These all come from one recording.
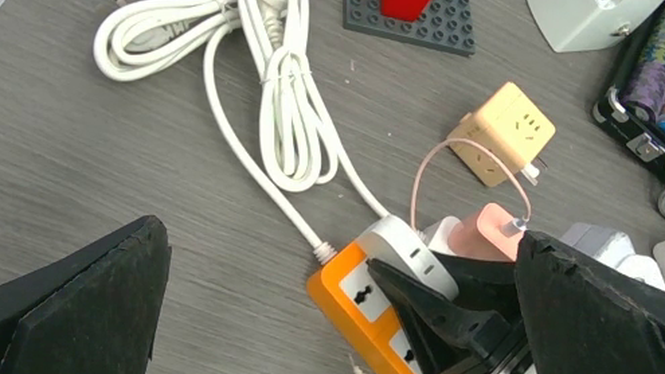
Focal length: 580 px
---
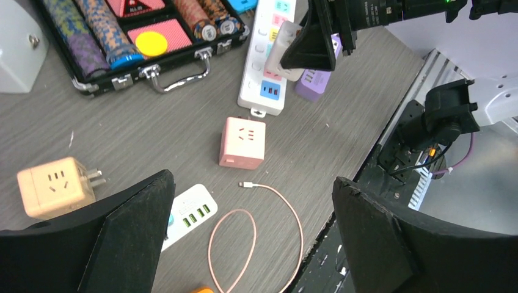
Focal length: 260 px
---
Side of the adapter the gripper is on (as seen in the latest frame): right
